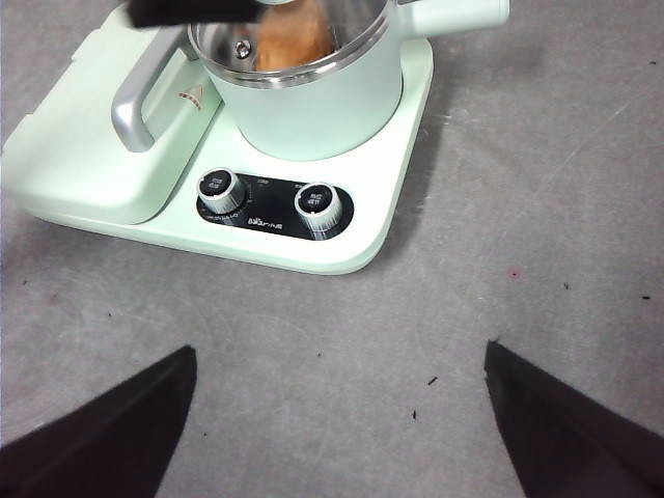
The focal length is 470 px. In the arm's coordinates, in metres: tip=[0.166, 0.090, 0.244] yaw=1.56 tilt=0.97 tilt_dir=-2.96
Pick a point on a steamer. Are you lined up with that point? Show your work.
Steamer: at (323, 104)
Spot straight below the gripper: (429, 477)
Error right in the picture ≈ -0.041 m
Error up in the picture ≈ 0.229 m
Picture right, in the arm's axes = (cos(yaw), sin(yaw)) = (cos(1.56), sin(1.56)) = (0.011, 1.000)
Picture up, in the arm's axes = (-sin(yaw), cos(yaw)) = (-1.000, 0.011)
Move = error right * picture right + error up * picture up = -0.041 * (0.011, 1.000) + 0.229 * (-1.000, 0.011) = (-0.229, -0.038) m
New position = tip + move = (0.166, 0.090) + (-0.229, -0.038) = (-0.063, 0.052) m
Distance to move = sqrt((-0.229)^2 + (-0.038)^2) = 0.232 m
Lined up (within 0.02 m)? 0.232 >= 0.02, so no
